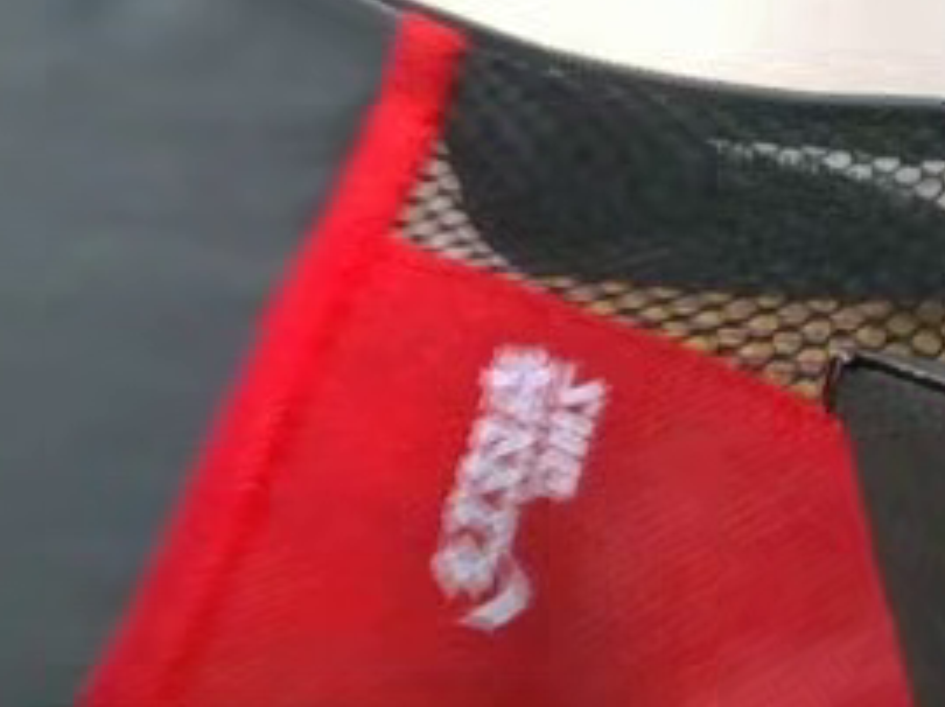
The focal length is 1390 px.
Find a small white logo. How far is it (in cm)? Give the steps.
Position in the image: (505, 470)
Edges: (456, 473), (560, 503)
Size in the image = √((560 − 456)² + (503 − 473)²) = 108 px
True size ≈ 1.3 cm
Depth = focal length × true size / size in the image = 1390 × 1.3 / 108 = 16.7 cm
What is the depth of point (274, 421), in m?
0.180
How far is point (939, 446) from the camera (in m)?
0.090
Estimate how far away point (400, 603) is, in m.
0.159
